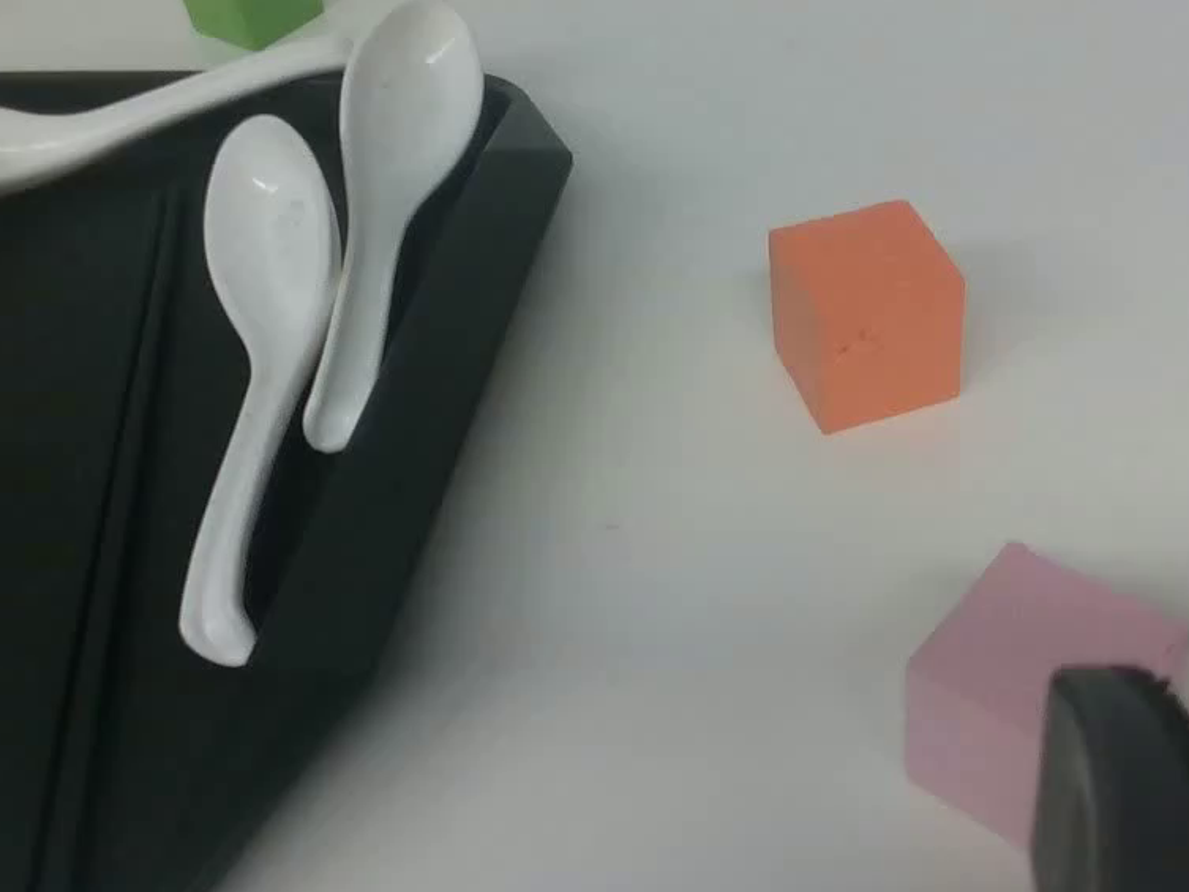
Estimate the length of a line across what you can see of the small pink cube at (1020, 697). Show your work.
Real span ≈ 5.0 cm
Endpoints: (938, 796), (1113, 587)
Span in the image = √((1113 - 938)² + (796 - 587)²) = 273 px
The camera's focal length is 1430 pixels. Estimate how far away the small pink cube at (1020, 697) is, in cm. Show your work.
Depth = focal length × real span / span in the image = 1430 × 5.0 / 273 = 26.2 cm
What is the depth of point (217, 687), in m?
0.304
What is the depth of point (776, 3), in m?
0.489
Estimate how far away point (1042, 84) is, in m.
0.435
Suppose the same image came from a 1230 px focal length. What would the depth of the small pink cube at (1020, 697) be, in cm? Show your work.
Depth = focal length × real span / span in the image = 1230 × 5.0 / 273 = 22.5 cm
